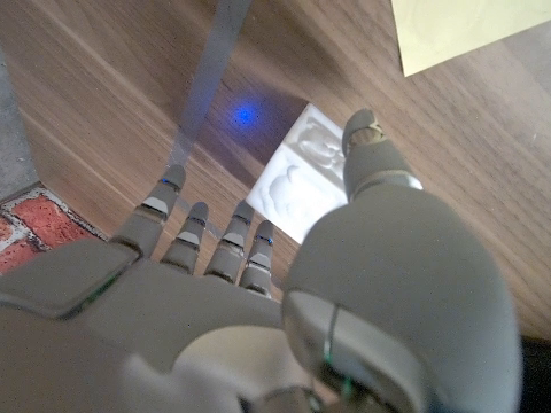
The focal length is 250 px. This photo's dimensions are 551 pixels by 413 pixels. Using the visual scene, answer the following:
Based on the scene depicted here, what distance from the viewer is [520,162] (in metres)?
0.155

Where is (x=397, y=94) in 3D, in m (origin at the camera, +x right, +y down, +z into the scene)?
(0.068, -0.059, 0.155)

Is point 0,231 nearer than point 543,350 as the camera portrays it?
No

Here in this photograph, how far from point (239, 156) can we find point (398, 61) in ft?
0.422

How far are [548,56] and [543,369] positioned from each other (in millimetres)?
218

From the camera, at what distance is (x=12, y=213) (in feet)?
1.270

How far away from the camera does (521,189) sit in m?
0.163

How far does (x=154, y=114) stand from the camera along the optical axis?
23.0cm

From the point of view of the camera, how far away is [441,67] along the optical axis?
0.142 meters

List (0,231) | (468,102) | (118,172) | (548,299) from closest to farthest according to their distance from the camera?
(468,102)
(548,299)
(118,172)
(0,231)

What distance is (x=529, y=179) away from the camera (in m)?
0.158

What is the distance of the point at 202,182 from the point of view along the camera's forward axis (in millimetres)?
262

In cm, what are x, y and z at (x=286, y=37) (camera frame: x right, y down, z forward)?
(0.5, -9.3, 15.7)

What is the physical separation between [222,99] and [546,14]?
0.171m

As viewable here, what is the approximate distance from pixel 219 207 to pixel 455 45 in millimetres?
217

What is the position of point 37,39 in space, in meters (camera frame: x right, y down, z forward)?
(-0.230, -0.149, 0.228)

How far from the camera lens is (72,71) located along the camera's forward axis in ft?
0.773

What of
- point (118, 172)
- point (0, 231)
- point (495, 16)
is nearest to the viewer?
point (495, 16)

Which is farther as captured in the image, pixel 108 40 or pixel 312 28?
pixel 108 40

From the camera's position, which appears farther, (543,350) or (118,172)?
(118,172)

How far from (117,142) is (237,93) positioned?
0.574 ft

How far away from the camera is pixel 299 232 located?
17.3cm

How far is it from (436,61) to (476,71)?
0.019 metres
